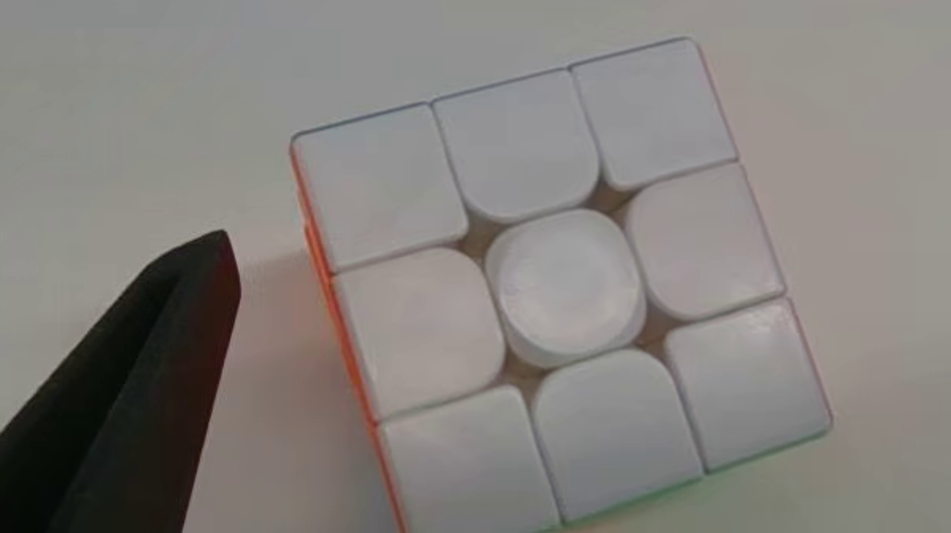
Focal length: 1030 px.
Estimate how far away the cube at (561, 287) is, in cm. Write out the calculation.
True span: about 5.5 cm
Opposite edges: (345, 358), (763, 222)
Span in pixels = sqrt((763 - 345)^2 + (358 - 222)^2) = 440 px
Depth = focal length * true span / span in pixels = 1030 * 5.5 / 440 = 12.9 cm
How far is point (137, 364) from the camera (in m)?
0.10
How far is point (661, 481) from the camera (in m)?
0.12
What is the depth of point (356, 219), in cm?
12.4
